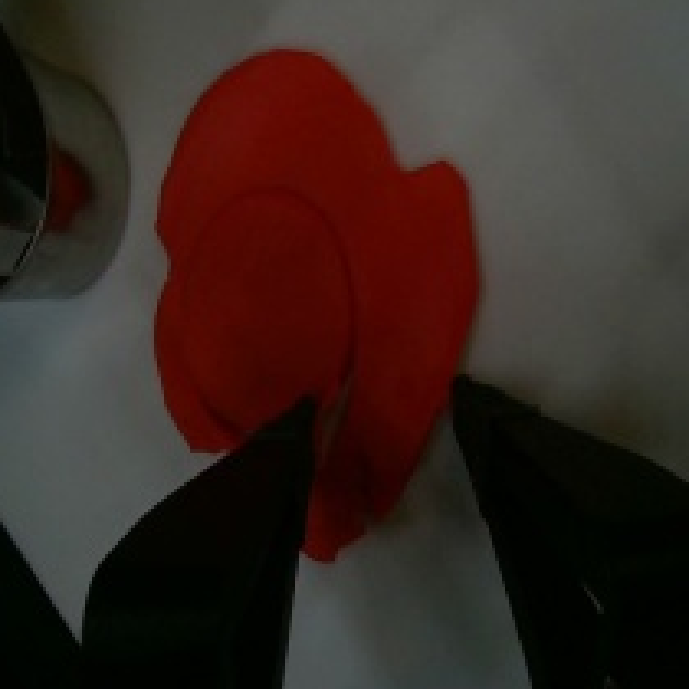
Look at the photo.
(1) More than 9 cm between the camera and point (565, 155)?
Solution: Yep.
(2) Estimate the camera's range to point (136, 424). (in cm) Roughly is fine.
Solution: Around 17 cm.
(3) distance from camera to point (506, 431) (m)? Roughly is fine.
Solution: Around 0.11 m.
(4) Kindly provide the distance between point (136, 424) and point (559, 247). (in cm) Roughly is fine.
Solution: Around 14 cm.
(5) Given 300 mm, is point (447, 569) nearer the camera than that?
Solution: Yep.
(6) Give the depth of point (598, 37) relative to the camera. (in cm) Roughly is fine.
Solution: Around 13 cm.
